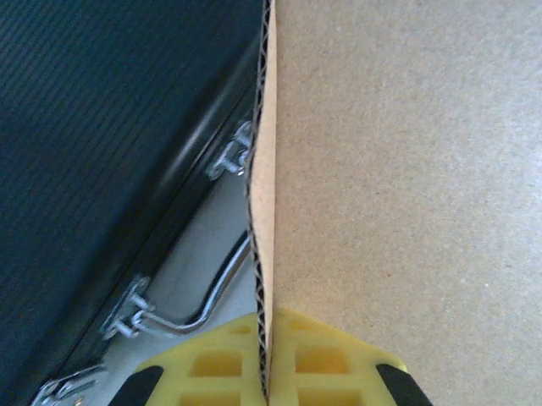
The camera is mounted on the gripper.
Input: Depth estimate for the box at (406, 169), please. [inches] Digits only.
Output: 4.2
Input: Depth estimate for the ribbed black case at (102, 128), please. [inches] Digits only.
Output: 5.6
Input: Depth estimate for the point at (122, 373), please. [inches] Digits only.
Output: 7.4
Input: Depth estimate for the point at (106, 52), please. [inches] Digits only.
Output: 5.9
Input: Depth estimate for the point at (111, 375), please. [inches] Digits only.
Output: 7.4
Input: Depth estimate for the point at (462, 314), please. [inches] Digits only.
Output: 4.2
